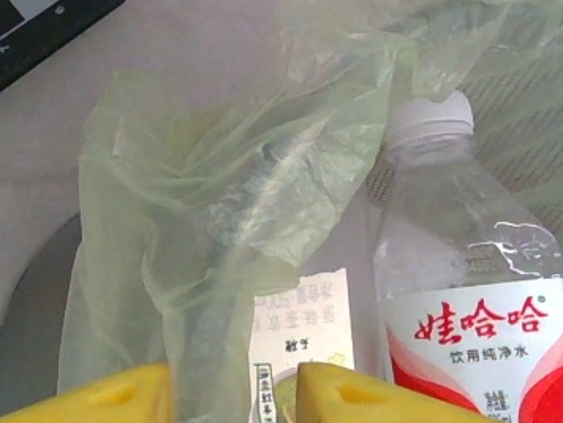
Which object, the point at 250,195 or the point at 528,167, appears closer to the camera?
the point at 250,195

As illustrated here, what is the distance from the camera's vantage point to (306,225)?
0.12 meters

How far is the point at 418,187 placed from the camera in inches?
8.39

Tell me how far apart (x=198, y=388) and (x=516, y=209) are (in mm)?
138

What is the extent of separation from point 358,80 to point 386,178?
0.332 ft

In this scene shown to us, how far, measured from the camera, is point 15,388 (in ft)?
1.14

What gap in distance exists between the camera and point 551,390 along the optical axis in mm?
182

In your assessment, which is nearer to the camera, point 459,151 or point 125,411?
point 125,411

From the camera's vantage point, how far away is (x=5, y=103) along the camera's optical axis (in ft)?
1.16

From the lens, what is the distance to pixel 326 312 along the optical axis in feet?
0.59

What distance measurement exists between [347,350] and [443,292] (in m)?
0.03

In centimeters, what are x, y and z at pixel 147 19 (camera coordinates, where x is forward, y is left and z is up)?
(41.1, 9.1, 13.1)

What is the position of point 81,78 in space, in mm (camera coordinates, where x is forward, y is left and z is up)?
(382, 127, 84)

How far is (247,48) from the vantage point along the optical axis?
0.46m

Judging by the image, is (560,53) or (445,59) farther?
(560,53)

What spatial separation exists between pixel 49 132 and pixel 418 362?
271mm

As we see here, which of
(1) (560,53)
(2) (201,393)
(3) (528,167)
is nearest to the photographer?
(2) (201,393)

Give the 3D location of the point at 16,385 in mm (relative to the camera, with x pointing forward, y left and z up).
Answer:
(347, 150, -98)

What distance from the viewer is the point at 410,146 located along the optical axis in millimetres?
220

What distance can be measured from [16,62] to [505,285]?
268mm

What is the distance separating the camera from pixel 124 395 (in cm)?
8.0

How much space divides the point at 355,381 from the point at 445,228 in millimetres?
126

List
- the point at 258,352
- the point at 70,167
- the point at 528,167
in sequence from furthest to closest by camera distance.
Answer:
the point at 70,167 → the point at 528,167 → the point at 258,352
